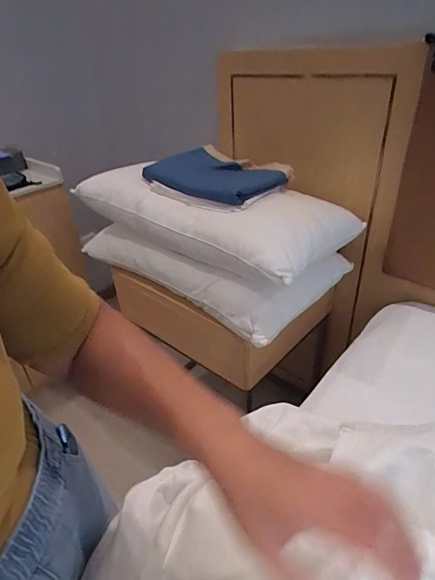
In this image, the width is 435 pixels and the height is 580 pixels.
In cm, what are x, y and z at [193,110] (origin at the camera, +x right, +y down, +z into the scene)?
(-8.0, -60.5, 128.6)

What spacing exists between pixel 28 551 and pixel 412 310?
959 mm

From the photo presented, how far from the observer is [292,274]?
2.467ft

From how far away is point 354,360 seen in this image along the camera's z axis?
882 millimetres

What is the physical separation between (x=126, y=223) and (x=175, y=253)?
166 millimetres

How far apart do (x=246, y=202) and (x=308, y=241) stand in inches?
6.60

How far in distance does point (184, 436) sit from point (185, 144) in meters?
1.286

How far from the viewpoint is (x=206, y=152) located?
3.546 ft

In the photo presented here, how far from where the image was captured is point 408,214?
108.8cm

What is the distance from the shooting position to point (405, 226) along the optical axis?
1.096m

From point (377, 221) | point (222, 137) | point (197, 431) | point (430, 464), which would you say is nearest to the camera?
point (197, 431)

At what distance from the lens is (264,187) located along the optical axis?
954mm

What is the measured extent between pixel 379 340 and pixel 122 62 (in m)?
1.303

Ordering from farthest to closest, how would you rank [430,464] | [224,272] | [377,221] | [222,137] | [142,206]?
[222,137]
[377,221]
[142,206]
[224,272]
[430,464]

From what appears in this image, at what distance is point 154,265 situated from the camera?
1.009m

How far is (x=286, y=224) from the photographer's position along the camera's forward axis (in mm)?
848

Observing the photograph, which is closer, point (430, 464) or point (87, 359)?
point (87, 359)

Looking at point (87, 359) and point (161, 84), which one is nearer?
point (87, 359)

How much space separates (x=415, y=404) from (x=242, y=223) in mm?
529

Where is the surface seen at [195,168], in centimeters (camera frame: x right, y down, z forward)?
(-6.1, -33.0, 103.8)

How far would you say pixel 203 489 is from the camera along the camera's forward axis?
0.458 meters

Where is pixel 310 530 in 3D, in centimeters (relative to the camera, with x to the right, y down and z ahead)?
(5.8, 15.0, 23.7)

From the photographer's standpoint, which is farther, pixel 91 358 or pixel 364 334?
pixel 364 334
